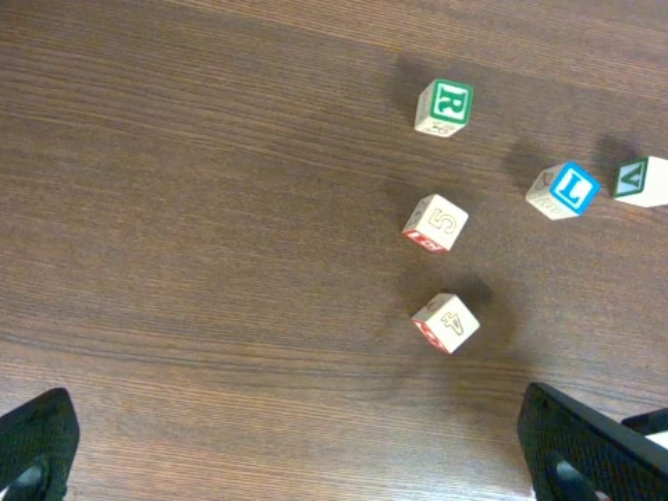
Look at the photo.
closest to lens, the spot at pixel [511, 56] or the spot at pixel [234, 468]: spot at pixel [234, 468]
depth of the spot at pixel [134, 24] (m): 0.329
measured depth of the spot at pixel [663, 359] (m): 0.388
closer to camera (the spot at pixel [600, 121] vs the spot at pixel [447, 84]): spot at pixel [447, 84]
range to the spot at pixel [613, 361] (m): 0.380
